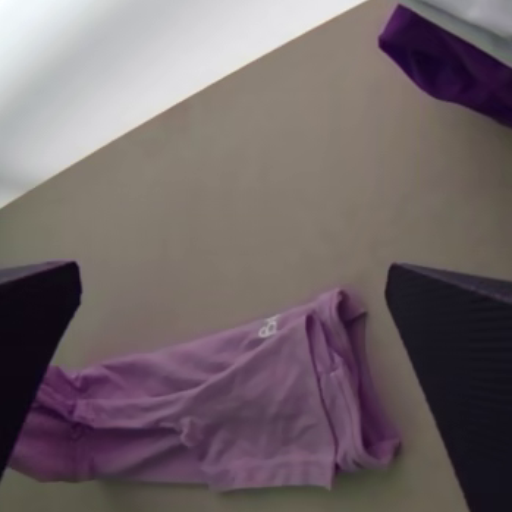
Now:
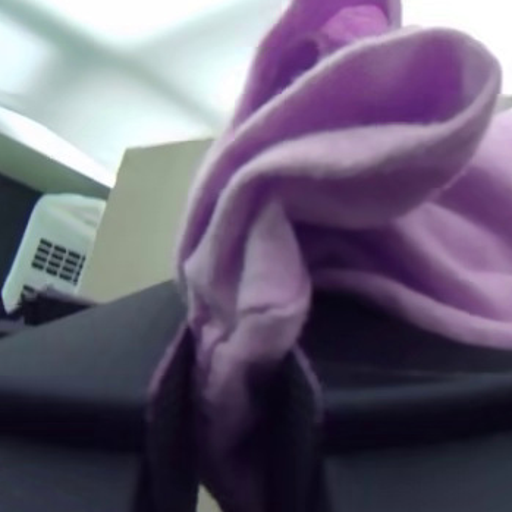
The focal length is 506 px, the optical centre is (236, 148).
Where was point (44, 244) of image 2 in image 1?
out of view
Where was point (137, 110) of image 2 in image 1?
out of view
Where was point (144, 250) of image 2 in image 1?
hidden
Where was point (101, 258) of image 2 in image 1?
out of view
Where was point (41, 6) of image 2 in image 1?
out of view
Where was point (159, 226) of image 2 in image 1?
hidden
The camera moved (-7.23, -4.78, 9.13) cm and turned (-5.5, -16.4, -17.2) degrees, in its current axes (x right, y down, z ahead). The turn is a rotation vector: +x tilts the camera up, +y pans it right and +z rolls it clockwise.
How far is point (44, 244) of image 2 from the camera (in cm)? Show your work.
Same point in image 1: out of view, so can't triangulate
Estimated depth ~ 117.9 cm
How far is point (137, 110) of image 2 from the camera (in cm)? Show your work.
Same point in image 1: out of view, so can't triangulate
Estimated depth ~ 89.9 cm
